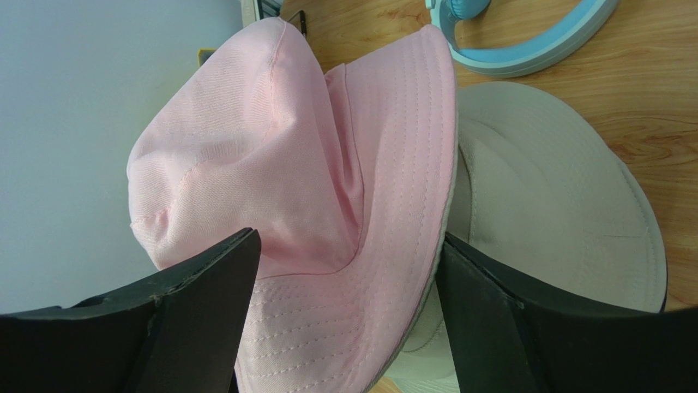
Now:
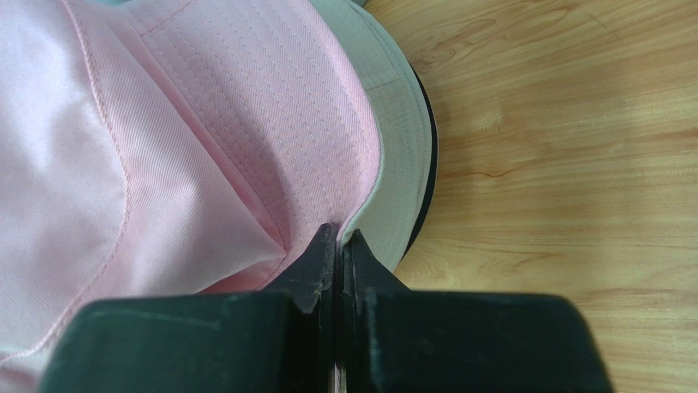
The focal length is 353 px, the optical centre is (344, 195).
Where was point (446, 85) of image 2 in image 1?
[648, 186]
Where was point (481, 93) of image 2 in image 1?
[693, 210]
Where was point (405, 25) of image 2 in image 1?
[611, 101]
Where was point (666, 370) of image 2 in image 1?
out of view
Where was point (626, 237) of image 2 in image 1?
out of view
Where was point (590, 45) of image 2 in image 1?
out of view
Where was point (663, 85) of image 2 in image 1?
out of view
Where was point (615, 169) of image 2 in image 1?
out of view
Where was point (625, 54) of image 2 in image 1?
out of view
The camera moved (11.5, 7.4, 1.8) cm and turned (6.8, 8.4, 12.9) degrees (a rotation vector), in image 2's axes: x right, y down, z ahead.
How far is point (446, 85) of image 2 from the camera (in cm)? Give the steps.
Match in image 1: (648, 186)
Lens distortion: small
Without the rotation = (648, 186) rotated by (-6.8, -8.4, -12.9) degrees = (562, 171)
Shift in x = 562 - 446 = 116 px
Pixels from centre = 562 - 344 = 218 px
Depth = (focal length * move right - pixels from centre * move ahead) / shift = (353 * 11.5 - 218 * 1.8) / 116 = (4059.5 - 392.4) / 116 = 3667.1 / 116 = 31.6 cm
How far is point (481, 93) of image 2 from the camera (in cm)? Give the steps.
Match in image 1: (693, 210)
Lens distortion: small
Without the rotation = (693, 210) rotated by (-6.8, -8.4, -12.9) degrees = (603, 184)
Shift in x = 603 - 481 = 122 px
Pixels from centre = 603 - 344 = 259 px
Depth = (focal length * move right - pixels from centre * move ahead) / shift = (353 * 11.5 - 259 * 1.8) / 122 = (4059.5 - 466.2) / 122 = 3593.3 / 122 = 29.5 cm
